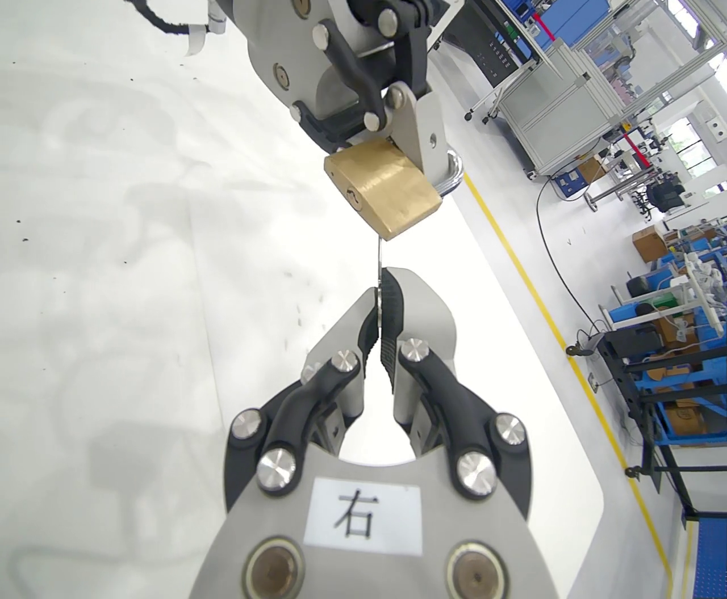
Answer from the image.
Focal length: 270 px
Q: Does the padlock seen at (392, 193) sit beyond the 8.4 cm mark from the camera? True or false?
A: true
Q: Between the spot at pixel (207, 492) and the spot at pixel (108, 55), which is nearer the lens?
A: the spot at pixel (207, 492)
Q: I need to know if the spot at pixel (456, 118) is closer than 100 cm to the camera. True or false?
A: false
